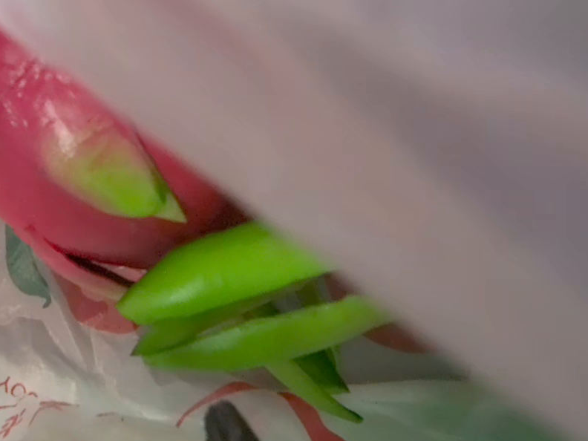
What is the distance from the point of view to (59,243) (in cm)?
11.3

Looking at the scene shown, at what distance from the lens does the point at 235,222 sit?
0.426 ft

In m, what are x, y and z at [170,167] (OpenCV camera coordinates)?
(-0.027, -0.011, 0.110)

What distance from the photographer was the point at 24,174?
9.8 centimetres

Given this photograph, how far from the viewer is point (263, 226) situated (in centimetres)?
12.4

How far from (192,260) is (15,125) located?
0.170 feet

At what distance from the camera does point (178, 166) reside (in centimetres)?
11.1

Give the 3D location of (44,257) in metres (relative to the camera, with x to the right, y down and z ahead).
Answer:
(-0.061, 0.010, 0.116)

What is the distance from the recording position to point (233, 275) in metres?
0.12

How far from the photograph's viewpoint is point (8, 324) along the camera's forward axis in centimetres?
15.1

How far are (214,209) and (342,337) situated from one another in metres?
0.04

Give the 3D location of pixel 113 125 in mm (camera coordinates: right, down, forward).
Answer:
(-36, -18, 98)

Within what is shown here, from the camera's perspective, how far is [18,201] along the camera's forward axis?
103 mm

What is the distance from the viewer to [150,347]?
135 mm
